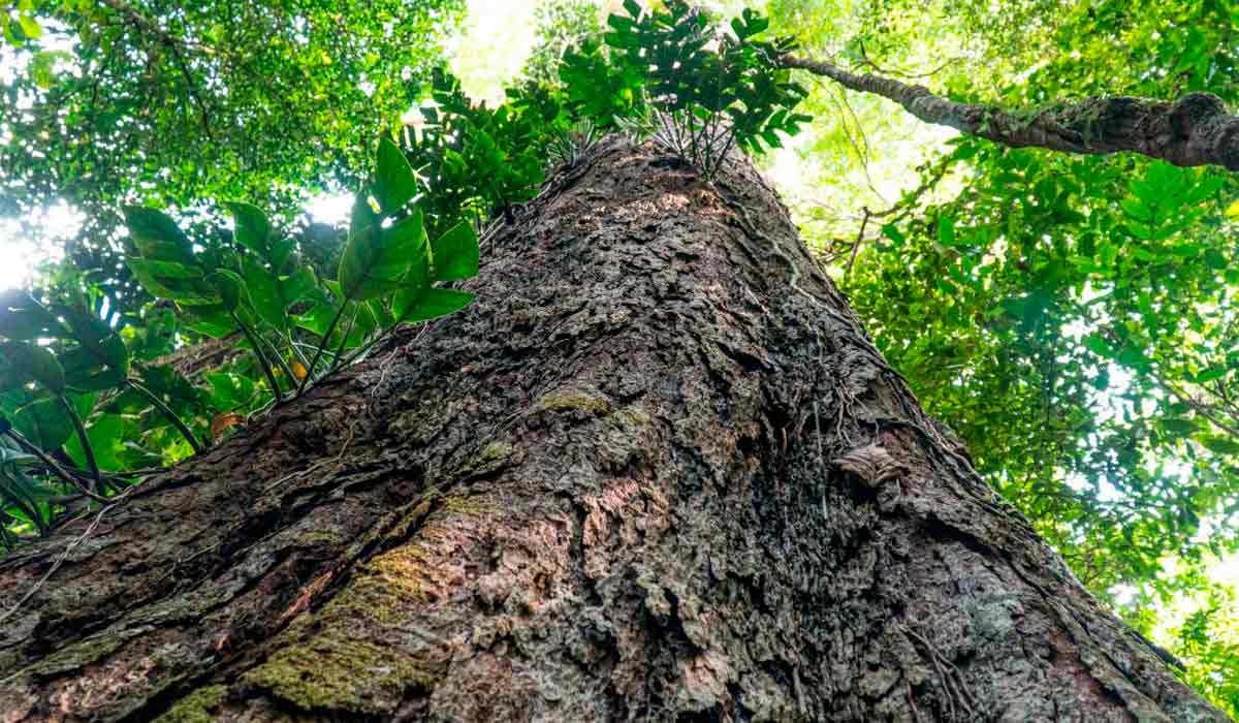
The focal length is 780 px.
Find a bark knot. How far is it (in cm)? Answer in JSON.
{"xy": [869, 464], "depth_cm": 117.7}
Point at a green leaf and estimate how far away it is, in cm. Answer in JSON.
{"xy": [379, 254], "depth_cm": 121.4}
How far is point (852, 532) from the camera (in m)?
1.110
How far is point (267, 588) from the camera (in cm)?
89.4
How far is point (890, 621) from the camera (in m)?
0.994
